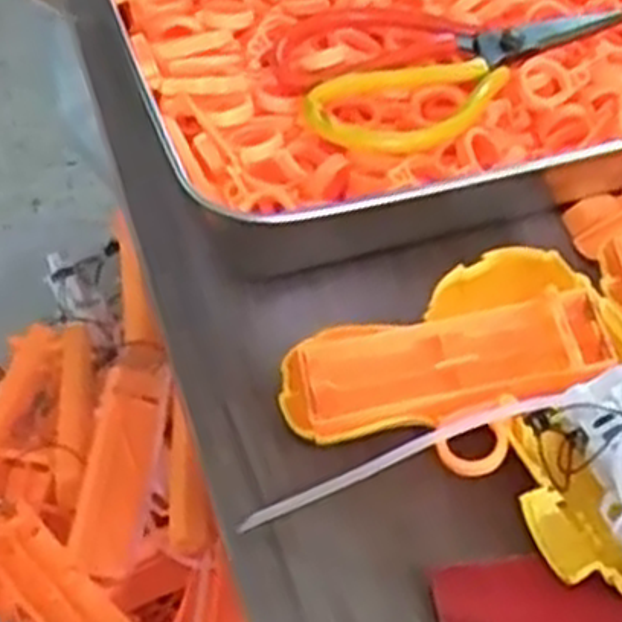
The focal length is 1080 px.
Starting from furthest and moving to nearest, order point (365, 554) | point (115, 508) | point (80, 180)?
point (80, 180) > point (115, 508) > point (365, 554)

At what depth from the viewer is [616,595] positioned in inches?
13.95

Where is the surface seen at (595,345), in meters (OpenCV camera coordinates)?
(0.102, 0.012, 0.388)

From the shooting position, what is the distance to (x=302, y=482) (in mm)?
380

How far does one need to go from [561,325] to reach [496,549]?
83 mm

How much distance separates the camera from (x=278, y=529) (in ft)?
1.23

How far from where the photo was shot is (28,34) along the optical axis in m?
1.68

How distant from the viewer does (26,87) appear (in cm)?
165.5

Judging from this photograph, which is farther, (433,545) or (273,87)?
(273,87)

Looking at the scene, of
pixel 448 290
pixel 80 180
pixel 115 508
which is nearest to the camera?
pixel 448 290

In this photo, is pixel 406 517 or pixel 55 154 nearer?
pixel 406 517

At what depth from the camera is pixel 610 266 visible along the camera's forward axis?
439mm

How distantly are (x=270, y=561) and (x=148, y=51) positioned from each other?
0.22 meters

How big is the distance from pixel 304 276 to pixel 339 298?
17 millimetres

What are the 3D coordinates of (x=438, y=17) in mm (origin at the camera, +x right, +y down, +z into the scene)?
(58, -133, 484)

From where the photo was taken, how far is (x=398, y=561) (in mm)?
365

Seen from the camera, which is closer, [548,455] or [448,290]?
[548,455]

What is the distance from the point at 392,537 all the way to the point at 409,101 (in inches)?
7.42

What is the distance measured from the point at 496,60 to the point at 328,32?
7.5 centimetres

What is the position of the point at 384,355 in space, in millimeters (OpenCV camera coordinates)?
(27, 17, 400)

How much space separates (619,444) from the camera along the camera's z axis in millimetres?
349

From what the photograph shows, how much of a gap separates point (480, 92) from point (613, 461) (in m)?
0.17

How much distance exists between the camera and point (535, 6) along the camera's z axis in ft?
1.63
